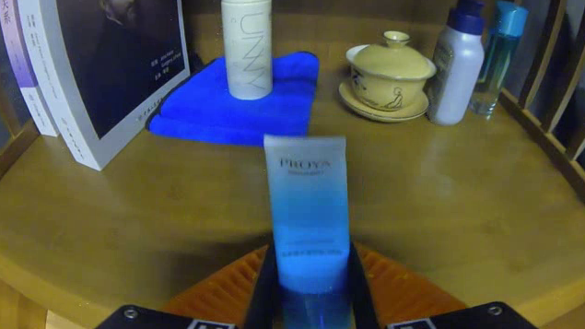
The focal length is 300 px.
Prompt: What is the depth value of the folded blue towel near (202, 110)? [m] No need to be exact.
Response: Looks like 0.24 meters.

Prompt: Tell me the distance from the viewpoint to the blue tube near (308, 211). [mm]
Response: The depth is 131 millimeters.

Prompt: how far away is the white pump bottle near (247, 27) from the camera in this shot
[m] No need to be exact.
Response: Close to 0.21 meters.

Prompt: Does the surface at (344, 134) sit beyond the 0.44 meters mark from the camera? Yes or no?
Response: no

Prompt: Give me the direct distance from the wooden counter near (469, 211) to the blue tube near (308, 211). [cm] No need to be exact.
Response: roughly 13 centimeters

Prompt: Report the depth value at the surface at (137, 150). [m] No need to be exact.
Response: 0.23 meters or so.

